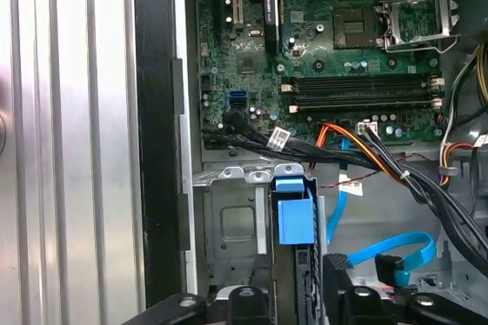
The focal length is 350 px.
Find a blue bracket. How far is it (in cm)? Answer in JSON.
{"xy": [297, 213], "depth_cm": 20.5}
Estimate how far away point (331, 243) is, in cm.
36.1
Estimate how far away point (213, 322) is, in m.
0.103
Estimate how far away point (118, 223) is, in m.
0.359
